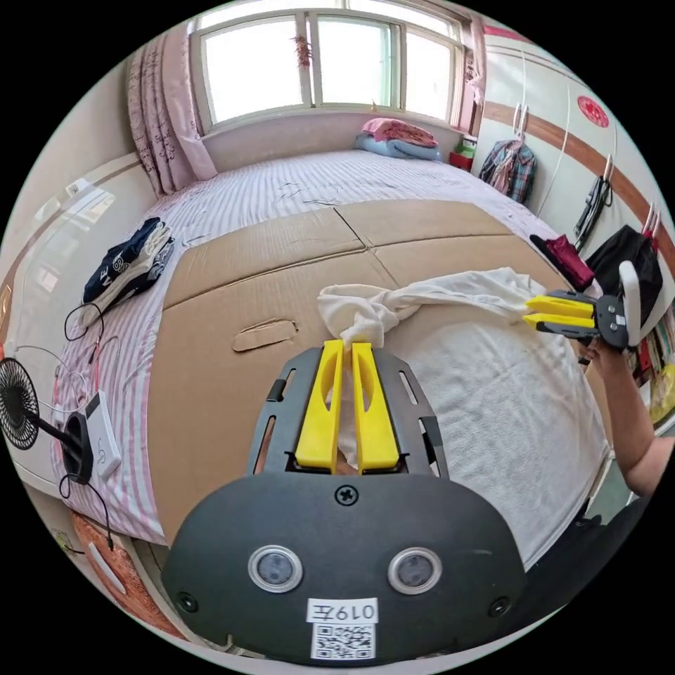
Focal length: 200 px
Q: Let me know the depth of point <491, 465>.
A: 18.9cm
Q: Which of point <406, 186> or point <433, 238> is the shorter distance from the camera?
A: point <433, 238>
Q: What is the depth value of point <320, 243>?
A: 43.2cm
